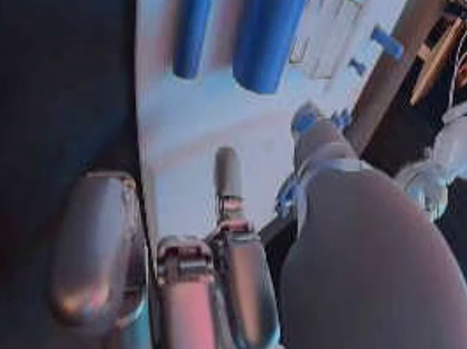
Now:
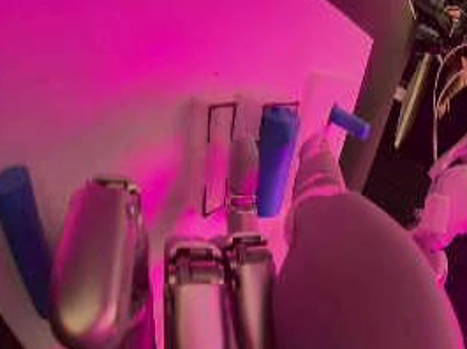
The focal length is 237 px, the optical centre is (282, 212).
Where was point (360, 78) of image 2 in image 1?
[397, 13]
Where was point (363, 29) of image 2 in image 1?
out of view
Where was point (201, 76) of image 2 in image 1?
out of view
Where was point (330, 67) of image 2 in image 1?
out of view
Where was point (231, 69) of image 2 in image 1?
out of view
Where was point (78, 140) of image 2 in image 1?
out of view
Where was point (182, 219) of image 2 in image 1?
hidden
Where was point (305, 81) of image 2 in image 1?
out of view
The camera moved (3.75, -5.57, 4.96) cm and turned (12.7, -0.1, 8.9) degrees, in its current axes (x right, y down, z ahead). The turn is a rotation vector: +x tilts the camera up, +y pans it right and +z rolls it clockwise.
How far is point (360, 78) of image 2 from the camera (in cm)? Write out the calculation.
Match in image 1: (397, 13)
Lens distortion: too large to triangulate
Estimated depth ≈ 29.4 cm
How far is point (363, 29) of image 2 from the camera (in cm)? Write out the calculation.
Match in image 1: out of view, so can't triangulate
Estimated depth ≈ 24.4 cm
